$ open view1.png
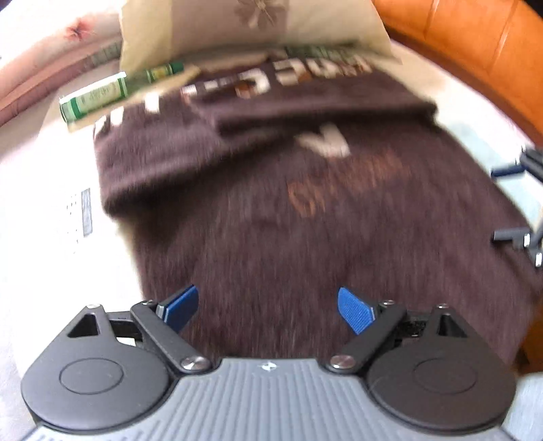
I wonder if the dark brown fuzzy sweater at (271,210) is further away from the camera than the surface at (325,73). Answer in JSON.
{"answer": false}
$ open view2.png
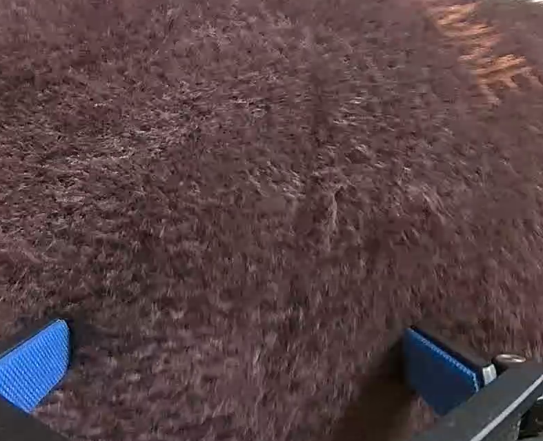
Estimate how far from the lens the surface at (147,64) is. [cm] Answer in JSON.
{"answer_cm": 16.4}
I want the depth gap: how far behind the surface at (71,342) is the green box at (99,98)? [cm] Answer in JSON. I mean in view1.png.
{"answer_cm": 25.6}
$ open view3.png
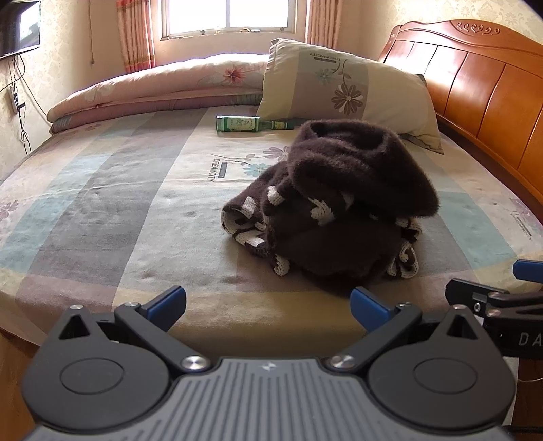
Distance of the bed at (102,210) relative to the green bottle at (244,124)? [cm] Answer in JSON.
{"answer_cm": 47.2}
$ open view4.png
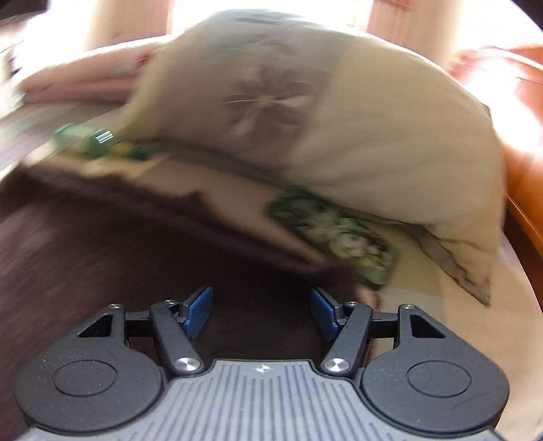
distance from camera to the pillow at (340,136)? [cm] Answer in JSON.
{"answer_cm": 23.7}
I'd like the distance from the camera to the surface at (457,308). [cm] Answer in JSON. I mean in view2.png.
{"answer_cm": 14.0}
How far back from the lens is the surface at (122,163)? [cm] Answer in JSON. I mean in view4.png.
{"answer_cm": 30.7}
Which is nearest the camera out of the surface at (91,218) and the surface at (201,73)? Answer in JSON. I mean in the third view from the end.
{"answer": "surface at (91,218)"}
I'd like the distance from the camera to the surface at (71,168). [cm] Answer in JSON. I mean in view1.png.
{"answer_cm": 25.3}
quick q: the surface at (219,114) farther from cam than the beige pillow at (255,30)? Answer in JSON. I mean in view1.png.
{"answer": false}
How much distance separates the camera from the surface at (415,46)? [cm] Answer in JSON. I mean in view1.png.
{"answer_cm": 58.6}
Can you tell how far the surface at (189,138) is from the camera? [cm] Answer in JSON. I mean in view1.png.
{"answer_cm": 24.6}
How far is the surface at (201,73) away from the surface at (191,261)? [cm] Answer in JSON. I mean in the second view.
{"answer_cm": 6.6}
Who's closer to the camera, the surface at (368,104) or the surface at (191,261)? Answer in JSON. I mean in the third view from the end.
{"answer": "surface at (191,261)"}
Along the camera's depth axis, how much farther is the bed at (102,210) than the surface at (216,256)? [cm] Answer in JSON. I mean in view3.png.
{"answer_cm": 7.1}
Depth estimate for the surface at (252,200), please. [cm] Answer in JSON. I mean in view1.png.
{"answer_cm": 22.6}
